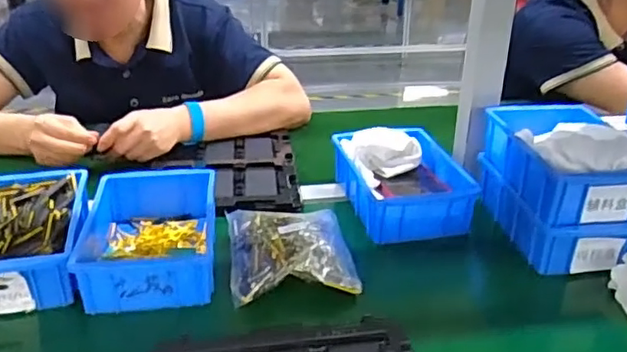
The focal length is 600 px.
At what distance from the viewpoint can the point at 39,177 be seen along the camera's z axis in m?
0.747

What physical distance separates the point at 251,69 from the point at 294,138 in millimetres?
144

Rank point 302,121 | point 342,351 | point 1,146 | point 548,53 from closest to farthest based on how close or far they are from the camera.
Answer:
1. point 342,351
2. point 1,146
3. point 302,121
4. point 548,53

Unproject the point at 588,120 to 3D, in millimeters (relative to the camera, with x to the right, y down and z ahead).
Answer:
(349, -71, 766)

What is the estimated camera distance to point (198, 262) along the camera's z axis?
1.947 feet

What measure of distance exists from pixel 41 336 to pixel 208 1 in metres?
0.645

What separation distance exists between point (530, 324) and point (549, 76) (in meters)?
0.592

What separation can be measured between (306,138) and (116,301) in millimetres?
551

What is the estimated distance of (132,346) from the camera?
618 mm

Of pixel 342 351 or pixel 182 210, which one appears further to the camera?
pixel 182 210

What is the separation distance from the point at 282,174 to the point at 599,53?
0.641m

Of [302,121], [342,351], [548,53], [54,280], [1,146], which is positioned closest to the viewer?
[342,351]

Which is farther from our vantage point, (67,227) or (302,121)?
(302,121)

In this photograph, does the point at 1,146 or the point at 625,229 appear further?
the point at 1,146

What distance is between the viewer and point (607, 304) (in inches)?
24.77

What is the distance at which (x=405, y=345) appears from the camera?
1.721 feet

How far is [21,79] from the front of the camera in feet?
3.403

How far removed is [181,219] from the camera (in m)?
0.763

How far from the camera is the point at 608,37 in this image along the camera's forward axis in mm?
1121

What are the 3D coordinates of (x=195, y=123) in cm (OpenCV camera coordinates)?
(-18.5, -8.2, 94.6)

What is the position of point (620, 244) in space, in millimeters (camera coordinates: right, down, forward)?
(332, 74, 651)

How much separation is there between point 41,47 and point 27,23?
0.148 ft

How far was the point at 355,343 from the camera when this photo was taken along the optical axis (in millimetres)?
526
